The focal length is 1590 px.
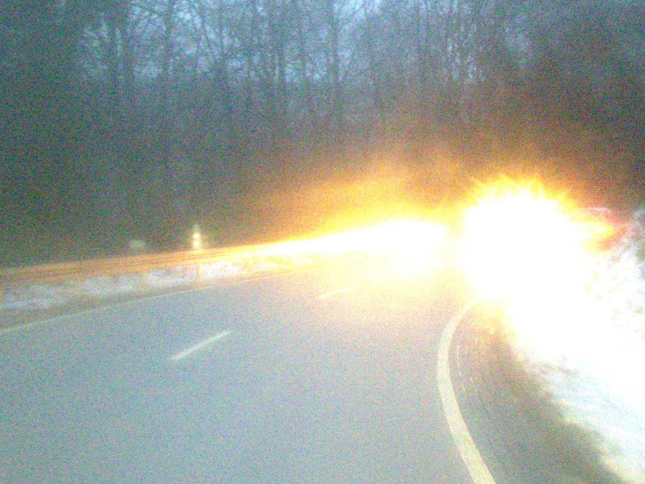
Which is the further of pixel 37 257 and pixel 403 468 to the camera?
pixel 37 257

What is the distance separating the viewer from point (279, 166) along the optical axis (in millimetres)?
56739

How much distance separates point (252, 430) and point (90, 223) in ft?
106

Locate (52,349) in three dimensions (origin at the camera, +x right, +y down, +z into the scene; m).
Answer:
(-3.04, 1.20, 17.77)

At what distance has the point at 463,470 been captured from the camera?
9.74 m

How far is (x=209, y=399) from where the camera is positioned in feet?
44.3

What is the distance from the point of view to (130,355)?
56.8ft

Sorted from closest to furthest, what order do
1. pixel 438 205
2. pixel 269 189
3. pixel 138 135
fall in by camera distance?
pixel 138 135, pixel 269 189, pixel 438 205

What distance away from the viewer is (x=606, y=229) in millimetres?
53961

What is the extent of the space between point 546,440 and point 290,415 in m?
2.26

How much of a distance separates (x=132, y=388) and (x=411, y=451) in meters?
4.09

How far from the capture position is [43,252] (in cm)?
3508

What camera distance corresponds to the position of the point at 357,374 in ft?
51.0

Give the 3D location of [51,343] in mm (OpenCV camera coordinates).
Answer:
(-3071, 1146, 17924)

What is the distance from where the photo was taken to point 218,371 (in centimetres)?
1604

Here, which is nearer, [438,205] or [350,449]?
[350,449]

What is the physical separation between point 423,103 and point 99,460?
199ft

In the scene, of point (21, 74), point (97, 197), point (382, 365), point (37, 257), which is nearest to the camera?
point (382, 365)

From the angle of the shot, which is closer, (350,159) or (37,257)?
(37,257)

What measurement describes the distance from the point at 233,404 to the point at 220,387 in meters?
0.94

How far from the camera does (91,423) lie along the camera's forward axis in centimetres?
1168

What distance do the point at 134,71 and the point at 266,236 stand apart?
6.71 metres

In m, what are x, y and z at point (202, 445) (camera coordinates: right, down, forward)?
(-0.82, 1.37, 10.74)
